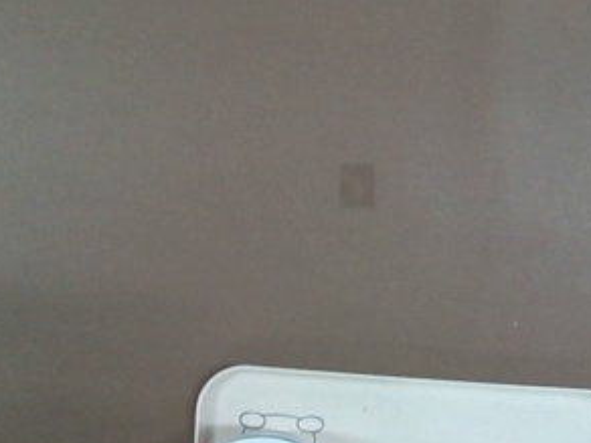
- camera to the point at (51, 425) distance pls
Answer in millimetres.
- I'd estimate 552 millimetres.
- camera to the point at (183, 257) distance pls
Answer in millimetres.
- I'd estimate 549 millimetres.
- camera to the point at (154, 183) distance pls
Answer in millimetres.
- I'd estimate 550 millimetres.
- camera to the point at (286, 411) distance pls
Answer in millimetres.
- I'd estimate 545 millimetres.
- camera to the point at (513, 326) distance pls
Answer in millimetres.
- I'd estimate 540 millimetres.
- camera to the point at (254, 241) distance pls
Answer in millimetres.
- I'd estimate 548 millimetres.
